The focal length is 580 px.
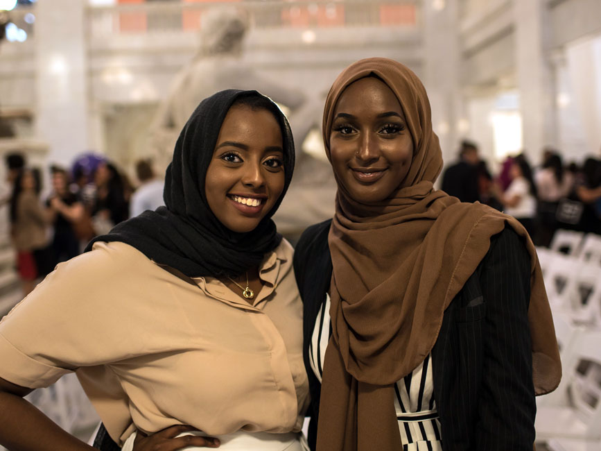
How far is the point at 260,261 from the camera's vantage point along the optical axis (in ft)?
5.31

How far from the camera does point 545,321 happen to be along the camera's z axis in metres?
1.42

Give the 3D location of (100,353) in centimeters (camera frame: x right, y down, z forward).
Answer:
(-47, 30, 136)

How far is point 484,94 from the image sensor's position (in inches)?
552

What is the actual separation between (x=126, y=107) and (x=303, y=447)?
17.0m

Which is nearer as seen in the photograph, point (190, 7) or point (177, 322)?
point (177, 322)

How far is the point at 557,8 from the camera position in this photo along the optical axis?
9.22 metres

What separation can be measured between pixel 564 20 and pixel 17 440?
9746mm

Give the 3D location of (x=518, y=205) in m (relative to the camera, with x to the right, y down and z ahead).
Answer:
(2.35, -0.21, 6.24)

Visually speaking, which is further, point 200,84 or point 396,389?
point 200,84

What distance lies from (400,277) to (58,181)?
239 inches

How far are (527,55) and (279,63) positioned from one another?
5.51 metres

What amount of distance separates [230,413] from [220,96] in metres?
0.81

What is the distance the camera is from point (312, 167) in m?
3.90

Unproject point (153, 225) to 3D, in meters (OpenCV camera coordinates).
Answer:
(-0.39, 0.00, 1.53)

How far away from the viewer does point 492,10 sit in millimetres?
11482

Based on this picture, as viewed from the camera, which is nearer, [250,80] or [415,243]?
[415,243]

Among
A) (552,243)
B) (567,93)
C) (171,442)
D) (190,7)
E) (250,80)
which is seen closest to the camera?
(171,442)

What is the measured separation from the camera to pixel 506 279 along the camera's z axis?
132cm

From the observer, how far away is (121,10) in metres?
13.4

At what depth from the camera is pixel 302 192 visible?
380 centimetres

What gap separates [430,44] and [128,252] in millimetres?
12941

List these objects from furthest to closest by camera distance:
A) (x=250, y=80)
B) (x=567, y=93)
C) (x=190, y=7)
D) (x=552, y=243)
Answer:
(x=190, y=7) → (x=567, y=93) → (x=552, y=243) → (x=250, y=80)
